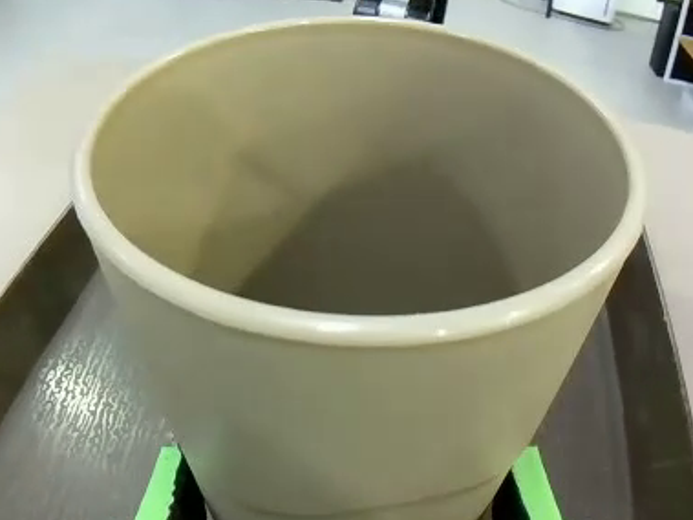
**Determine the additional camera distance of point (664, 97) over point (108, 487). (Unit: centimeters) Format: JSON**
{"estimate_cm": 239.6}

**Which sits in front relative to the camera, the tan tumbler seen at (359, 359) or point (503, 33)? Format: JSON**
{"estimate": "tan tumbler seen at (359, 359)"}

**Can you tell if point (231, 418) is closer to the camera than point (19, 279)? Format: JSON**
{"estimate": true}

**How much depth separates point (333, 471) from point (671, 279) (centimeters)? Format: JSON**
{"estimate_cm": 25.8}

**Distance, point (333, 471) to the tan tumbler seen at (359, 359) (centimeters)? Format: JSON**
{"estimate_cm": 2.3}

